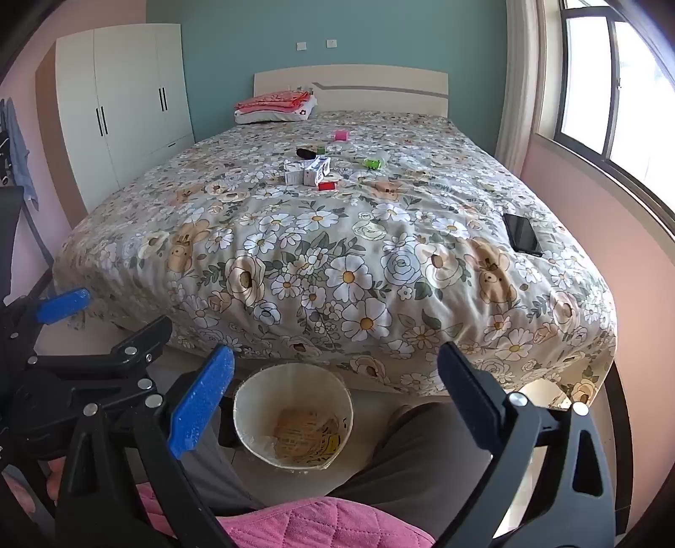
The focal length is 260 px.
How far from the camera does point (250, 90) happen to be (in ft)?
6.543

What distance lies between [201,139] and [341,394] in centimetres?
306.4

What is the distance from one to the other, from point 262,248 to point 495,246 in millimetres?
437

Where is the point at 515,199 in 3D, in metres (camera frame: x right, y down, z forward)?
(0.542, -0.229, 0.610)

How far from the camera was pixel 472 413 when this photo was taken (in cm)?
8.1

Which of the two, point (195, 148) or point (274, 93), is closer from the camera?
point (195, 148)

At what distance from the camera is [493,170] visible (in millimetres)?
828

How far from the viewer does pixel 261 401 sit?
559mm

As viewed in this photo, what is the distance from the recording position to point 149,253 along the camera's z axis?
1.534 feet

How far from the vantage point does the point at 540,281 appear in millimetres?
367

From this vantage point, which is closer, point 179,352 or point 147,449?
point 147,449

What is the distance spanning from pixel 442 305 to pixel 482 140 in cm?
234.2

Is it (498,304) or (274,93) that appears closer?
(498,304)

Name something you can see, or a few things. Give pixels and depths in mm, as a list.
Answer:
- black phone [522, 234]: 490 mm

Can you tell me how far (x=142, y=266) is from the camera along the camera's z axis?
457mm

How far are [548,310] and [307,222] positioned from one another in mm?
479

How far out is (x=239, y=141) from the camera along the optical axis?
1342 millimetres

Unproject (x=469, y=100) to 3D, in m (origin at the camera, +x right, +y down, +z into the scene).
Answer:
(1.204, -1.565, 1.681)
